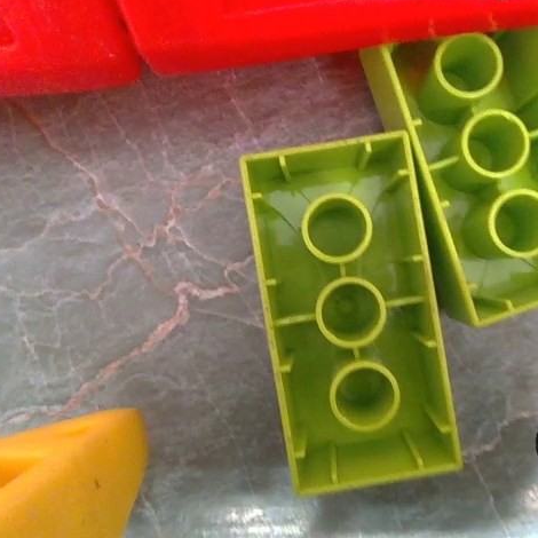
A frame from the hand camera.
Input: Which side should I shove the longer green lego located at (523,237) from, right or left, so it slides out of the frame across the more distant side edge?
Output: Right
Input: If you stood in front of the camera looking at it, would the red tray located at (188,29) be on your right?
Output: Yes
